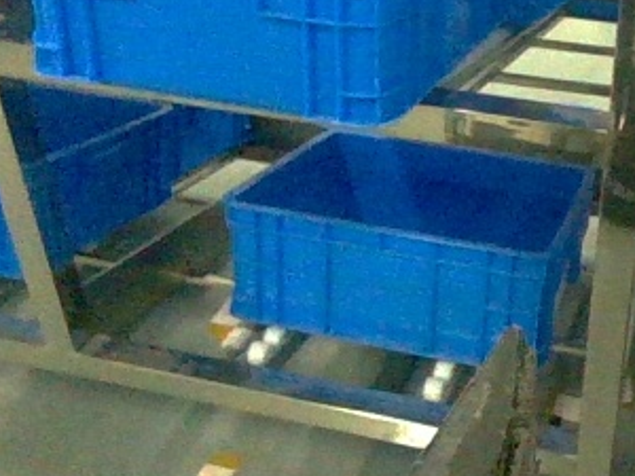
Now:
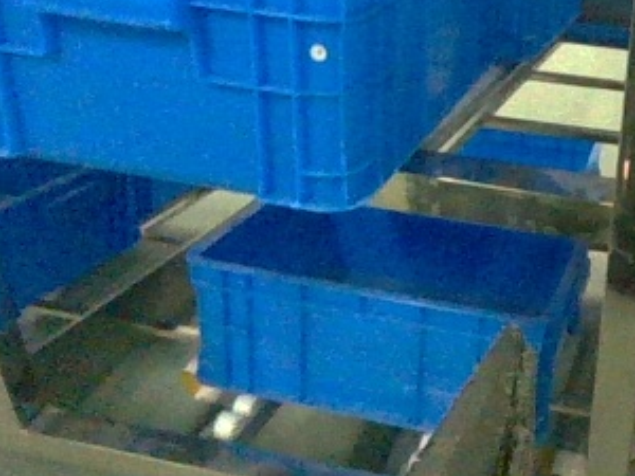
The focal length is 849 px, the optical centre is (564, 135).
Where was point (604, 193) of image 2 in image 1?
[599, 123]
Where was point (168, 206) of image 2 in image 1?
[194, 171]
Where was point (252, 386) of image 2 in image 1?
[281, 319]
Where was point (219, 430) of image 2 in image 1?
[252, 357]
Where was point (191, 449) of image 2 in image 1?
[228, 372]
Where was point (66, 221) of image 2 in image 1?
[108, 174]
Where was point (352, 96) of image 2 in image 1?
[385, 29]
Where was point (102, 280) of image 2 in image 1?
[137, 233]
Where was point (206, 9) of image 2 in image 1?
out of view
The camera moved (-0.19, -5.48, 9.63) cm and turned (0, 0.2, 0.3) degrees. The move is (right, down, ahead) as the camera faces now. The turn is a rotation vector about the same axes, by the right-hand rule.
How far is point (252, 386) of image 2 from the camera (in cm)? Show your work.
Match in image 1: (281, 319)
Lens distortion: small
With the camera's turn undone = (281, 319) rotated by (0, -0.2, -0.3) degrees = (279, 321)
Shift in y = 321 - 386 = -65 px
Pixels from centre = 321 - 135 = 186 px
Depth = (focal length * move down - pixels from centre * move ahead) / shift = (849 * (-5.48) - 186 * 9.63) / (-65) = (-4652.52 - 1791.18) / (-65) = -6443.7 / (-65) = 99.1 cm
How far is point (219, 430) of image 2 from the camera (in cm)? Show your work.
Match in image 1: (252, 357)
Lens distortion: small
With the camera's turn undone = (252, 357) rotated by (0, -0.2, -0.3) degrees = (250, 359)
Shift in y = 359 - 430 = -71 px
Pixels from centre = 359 - 135 = 224 px
Depth = (focal length * move down - pixels from centre * move ahead) / shift = (849 * (-5.48) - 224 * 9.63) / (-71) = (-4652.52 - 2157.12) / (-71) = -6809.64 / (-71) = 95.9 cm
